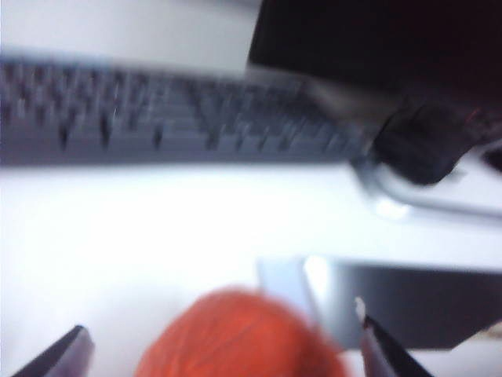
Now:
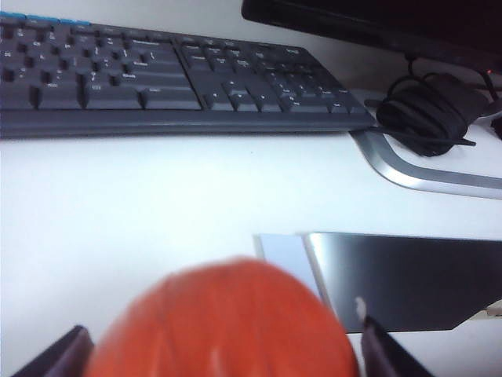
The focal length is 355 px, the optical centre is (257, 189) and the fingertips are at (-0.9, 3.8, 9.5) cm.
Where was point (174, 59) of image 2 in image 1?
[187, 93]
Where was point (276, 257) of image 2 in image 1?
[274, 281]
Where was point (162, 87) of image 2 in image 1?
[176, 119]
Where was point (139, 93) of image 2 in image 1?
[155, 124]
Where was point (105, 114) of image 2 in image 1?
[125, 145]
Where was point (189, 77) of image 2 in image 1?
[200, 109]
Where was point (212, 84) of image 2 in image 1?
[221, 116]
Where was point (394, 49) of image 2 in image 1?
[388, 88]
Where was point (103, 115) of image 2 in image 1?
[124, 145]
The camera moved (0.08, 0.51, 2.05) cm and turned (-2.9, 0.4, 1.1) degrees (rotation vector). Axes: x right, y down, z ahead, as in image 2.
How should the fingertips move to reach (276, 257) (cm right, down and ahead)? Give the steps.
In image 1: (274, 281)
Lens distortion: small
Without the rotation = (274, 281) rotated by (2.9, -0.4, -1.1) degrees = (273, 262)
Disparity in y = 262 - 257 = 5 px, too small to triangulate
Depth ~ 18.8 cm
Right of the camera = (x - centre x) * depth / focal length = (276 - 257) * 18.8 / 355 = 1.0 cm
Down from the camera = (y - centre y) * depth / focal length = (257 - 189) * 18.8 / 355 = 3.6 cm
From the fingertips = (right, down, depth) - fingertips = (1.0, 3.6, 18.8) - (-0.9, 3.8, 9.5) = (1.9, -0.2, 9.3) cm
Would the fingertips close on that exact spot? no
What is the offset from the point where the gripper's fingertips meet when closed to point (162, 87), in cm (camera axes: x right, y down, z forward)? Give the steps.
In image 1: (176, 119)
Lens distortion: small
Without the rotation = (176, 119) rotated by (2.9, -0.4, -1.1) degrees = (171, 102)
Disparity in y = 102 - 87 = 15 px
Pixels from centre = 102 - 189 = -87 px
Depth = (focal length * move down - pixels from centre * move ahead) / disparity = (355 * 0.51 - (-87) * 2.05) / 15 = (181.05 - (-178.35)) / 15 = 359.4 / 15 = 24.0 cm
Right of the camera = (x - centre x) * depth / focal length = (162 - 257) * 24.0 / 355 = -6.4 cm
Down from the camera = (y - centre y) * depth / focal length = (87 - 189) * 24.0 / 355 = -6.9 cm
From the fingertips = (right, down, depth) - fingertips = (-6.4, -6.9, 24.0) - (-0.9, 3.8, 9.5) = (-5.5, -10.7, 14.5) cm
Would the fingertips close on that exact spot? no
